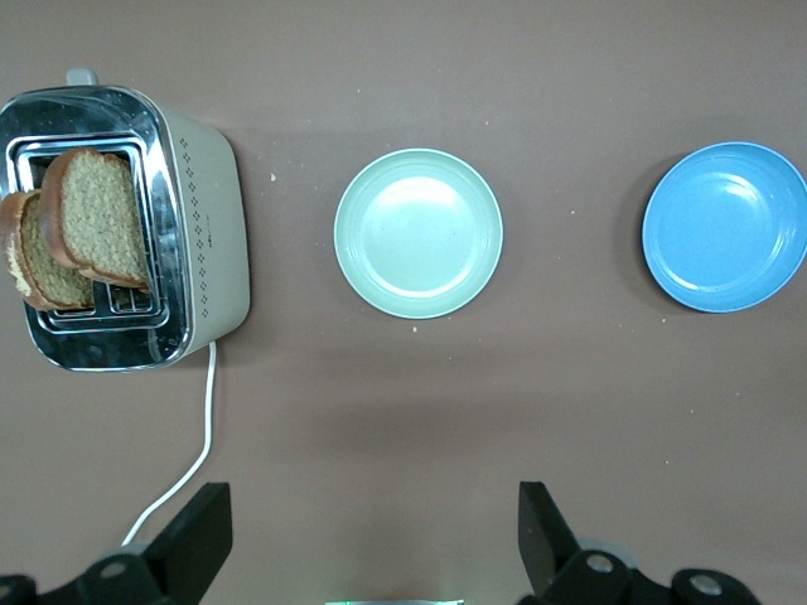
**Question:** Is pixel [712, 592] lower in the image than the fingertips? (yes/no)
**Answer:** yes

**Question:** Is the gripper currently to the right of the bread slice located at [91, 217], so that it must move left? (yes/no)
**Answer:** yes

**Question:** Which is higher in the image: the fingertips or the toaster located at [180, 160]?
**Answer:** the toaster located at [180, 160]

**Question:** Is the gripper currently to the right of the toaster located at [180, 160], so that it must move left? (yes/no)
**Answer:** yes

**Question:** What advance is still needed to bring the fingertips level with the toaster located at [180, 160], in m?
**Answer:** about 0.288 m

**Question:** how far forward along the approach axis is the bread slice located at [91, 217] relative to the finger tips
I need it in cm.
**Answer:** about 24.0 cm

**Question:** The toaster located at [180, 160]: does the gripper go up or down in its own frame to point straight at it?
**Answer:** up

